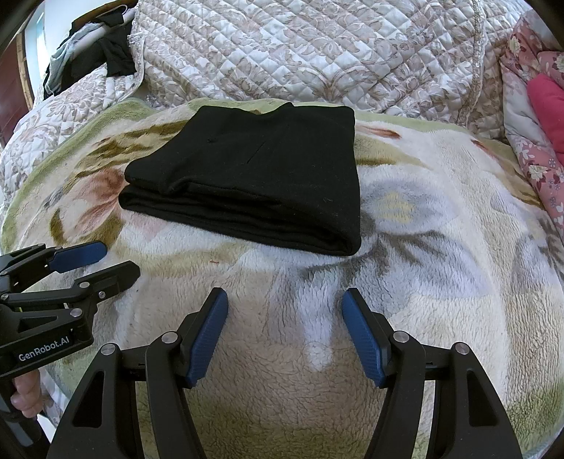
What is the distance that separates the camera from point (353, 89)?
34.2 cm

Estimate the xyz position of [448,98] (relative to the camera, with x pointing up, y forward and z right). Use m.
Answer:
(0.251, 0.284, 0.315)

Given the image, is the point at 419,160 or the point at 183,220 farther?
the point at 419,160

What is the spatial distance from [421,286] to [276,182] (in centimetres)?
11.2

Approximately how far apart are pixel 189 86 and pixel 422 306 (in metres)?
0.554

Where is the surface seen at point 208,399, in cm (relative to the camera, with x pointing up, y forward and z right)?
(-8.2, 8.2, -3.6)

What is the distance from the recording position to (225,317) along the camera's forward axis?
0.109 metres

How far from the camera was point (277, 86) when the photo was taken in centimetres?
37.4

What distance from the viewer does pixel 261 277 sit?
5.12 inches

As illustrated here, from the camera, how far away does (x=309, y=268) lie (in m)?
0.135

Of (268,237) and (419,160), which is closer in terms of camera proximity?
(268,237)

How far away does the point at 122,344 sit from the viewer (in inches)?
3.87

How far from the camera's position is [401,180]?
18.4 centimetres

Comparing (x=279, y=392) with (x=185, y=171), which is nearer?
(x=279, y=392)

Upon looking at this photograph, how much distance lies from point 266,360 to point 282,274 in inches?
2.05

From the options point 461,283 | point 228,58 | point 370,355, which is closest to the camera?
point 370,355

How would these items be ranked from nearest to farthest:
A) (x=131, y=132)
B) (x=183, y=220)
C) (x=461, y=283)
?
(x=461, y=283) < (x=183, y=220) < (x=131, y=132)

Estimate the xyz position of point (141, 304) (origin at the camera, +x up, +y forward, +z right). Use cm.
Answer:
(-4.7, 11.6, -8.8)

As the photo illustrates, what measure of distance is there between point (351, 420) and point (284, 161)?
0.554 ft

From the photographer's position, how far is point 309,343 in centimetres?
10.1

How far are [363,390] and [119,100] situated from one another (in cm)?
65.4

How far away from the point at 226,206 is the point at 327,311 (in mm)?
92

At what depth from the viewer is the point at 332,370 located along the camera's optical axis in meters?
0.090
